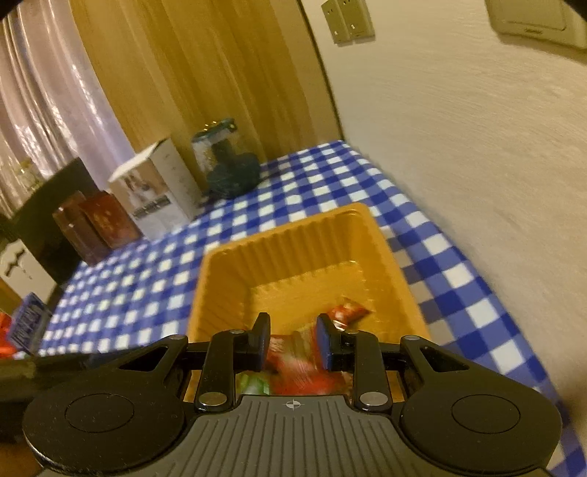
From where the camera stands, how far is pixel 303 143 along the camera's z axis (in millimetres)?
657

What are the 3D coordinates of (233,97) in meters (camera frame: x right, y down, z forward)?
(-0.134, -0.364, 0.555)

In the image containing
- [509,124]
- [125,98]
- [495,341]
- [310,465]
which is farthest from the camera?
[125,98]

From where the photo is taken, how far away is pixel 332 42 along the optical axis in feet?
1.355

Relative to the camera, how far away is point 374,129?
1.426ft

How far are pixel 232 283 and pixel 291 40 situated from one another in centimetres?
54.8

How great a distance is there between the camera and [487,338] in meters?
0.205

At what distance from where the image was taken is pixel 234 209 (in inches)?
21.89

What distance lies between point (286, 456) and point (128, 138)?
734 millimetres

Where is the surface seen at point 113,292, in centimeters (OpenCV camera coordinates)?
(-38.1, 8.2, 49.4)

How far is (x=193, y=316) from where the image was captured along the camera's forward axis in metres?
0.273

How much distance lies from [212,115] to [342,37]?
1.157ft

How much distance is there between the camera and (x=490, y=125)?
16.4 centimetres

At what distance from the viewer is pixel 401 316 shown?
20.9 cm

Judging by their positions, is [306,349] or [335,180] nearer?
[306,349]

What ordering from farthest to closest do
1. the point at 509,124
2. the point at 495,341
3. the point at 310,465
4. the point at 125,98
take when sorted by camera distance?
the point at 125,98, the point at 495,341, the point at 509,124, the point at 310,465

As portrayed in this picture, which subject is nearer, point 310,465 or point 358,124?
point 310,465

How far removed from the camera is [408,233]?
0.343 metres

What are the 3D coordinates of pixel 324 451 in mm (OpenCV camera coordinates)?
(6, 38, 42)

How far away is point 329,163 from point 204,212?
11.76 inches

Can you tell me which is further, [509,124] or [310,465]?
[509,124]

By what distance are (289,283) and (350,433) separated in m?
0.308

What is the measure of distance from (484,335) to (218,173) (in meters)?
0.541
